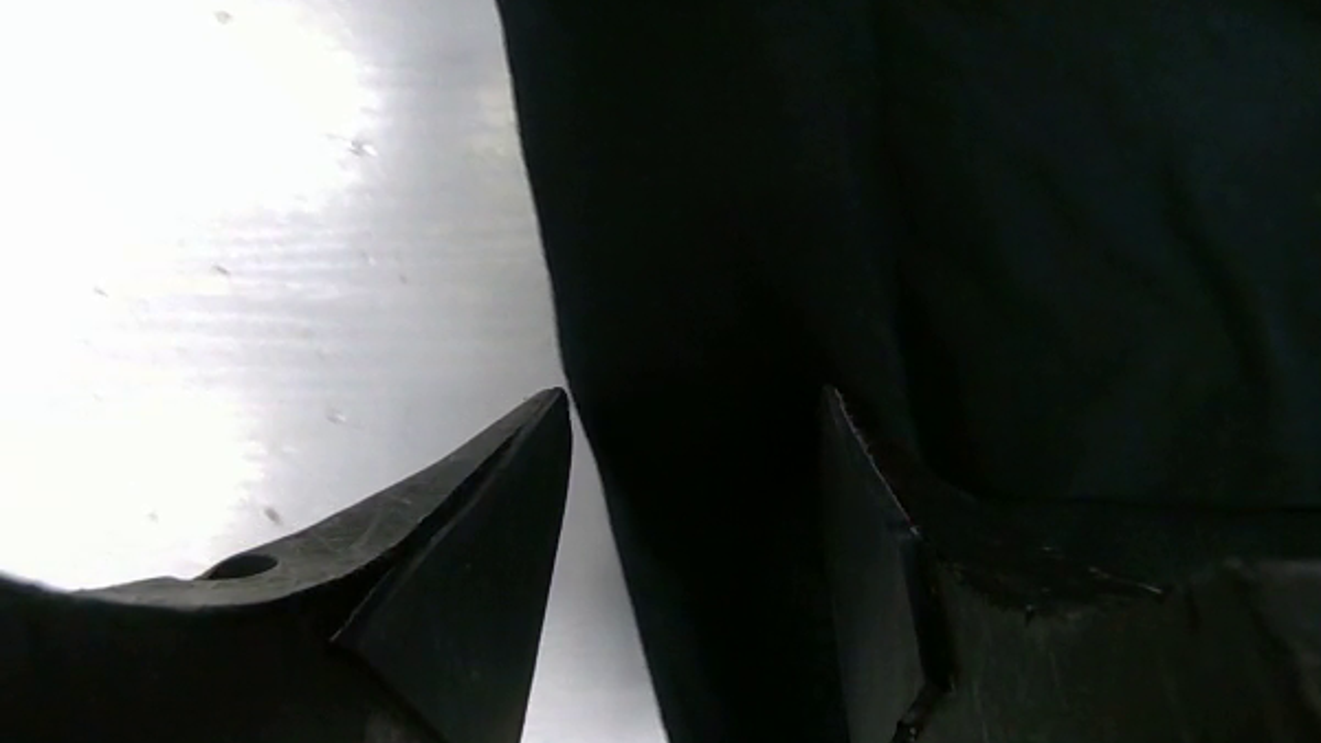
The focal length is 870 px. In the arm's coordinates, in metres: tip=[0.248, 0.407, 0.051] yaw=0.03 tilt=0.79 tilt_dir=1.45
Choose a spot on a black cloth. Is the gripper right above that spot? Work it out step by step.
Black cloth: at (974, 106)
Going straight down, the gripper lands at: (683, 400)
Offset right in the image ~ 0.062 m
Offset up in the image ~ 0.057 m
Image right, in the arm's axes = (cos(yaw), sin(yaw)) = (cos(0.03), sin(0.03)) = (1.000, 0.030)
Image up, in the arm's axes = (-sin(yaw), cos(yaw)) = (-0.030, 1.000)
Move = offset right * image right + offset up * image up = 0.062 * (1.000, 0.030) + 0.057 * (-0.030, 1.000) = (0.060, 0.059) m
New position = tip + move = (0.248, 0.407) + (0.060, 0.059) = (0.308, 0.466) m
Length of the move = sqrt(0.060**2 + 0.059**2) = 0.084 m
Lined up (within 0.02 m)? 0.084 >= 0.02, so no
